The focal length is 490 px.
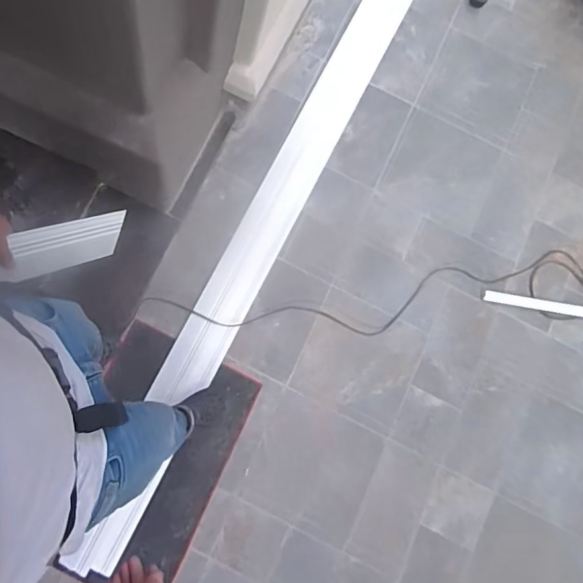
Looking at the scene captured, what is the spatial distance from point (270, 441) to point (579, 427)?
1.097 metres

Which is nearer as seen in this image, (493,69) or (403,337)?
(403,337)

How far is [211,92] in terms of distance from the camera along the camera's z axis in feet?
3.836

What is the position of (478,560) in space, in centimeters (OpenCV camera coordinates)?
(58.5, 86.0, 178.8)

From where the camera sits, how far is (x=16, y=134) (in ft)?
4.378

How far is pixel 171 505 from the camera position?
1684 mm

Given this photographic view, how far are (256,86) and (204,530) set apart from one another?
57.85 inches

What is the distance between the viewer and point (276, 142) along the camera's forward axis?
5.832 feet

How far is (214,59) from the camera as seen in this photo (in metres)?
1.109

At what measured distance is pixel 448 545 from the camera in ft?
5.843

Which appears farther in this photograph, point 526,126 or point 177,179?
point 526,126

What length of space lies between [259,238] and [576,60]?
1.529 m

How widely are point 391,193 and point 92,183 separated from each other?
1.106 m

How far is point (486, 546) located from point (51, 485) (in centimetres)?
169.9

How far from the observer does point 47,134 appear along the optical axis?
1.342 metres

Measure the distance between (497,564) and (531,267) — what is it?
3.341ft

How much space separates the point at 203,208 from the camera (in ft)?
5.975

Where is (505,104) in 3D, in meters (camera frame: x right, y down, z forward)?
(0.851, -0.762, 2.050)

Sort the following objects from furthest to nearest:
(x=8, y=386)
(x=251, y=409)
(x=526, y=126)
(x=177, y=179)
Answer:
(x=526, y=126) > (x=251, y=409) > (x=177, y=179) > (x=8, y=386)

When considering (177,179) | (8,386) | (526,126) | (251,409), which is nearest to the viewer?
(8,386)

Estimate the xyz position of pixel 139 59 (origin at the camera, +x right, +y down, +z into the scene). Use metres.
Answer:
(-0.324, -0.495, 0.964)

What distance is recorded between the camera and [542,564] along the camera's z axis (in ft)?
5.922

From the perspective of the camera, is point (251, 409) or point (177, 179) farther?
point (251, 409)
